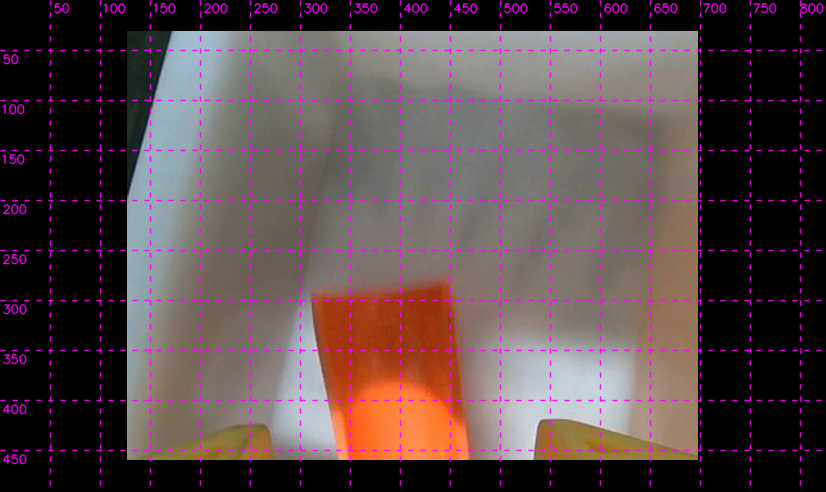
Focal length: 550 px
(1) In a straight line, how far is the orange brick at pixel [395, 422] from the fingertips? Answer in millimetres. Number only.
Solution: 36
